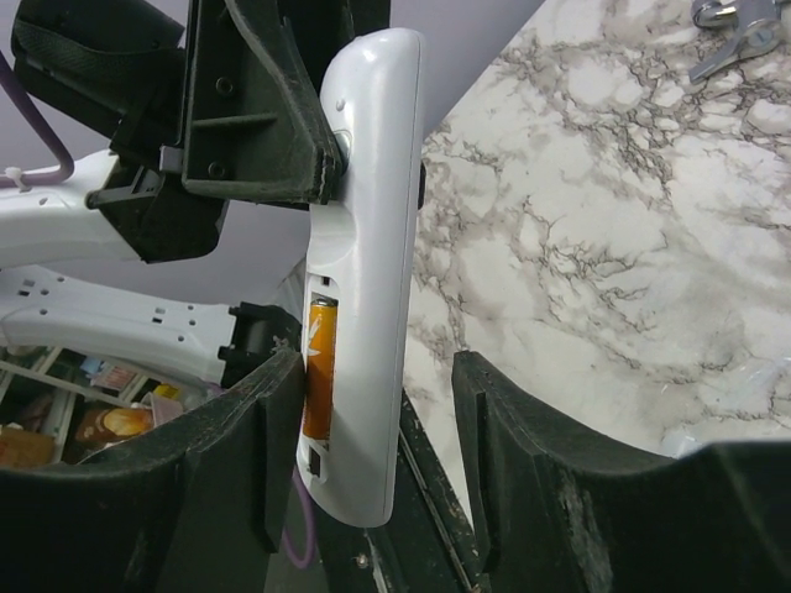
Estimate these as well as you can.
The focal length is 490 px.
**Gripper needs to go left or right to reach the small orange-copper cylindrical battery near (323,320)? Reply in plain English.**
From what I can see, left.

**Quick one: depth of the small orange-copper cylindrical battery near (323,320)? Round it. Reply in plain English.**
Close to 14 centimetres.

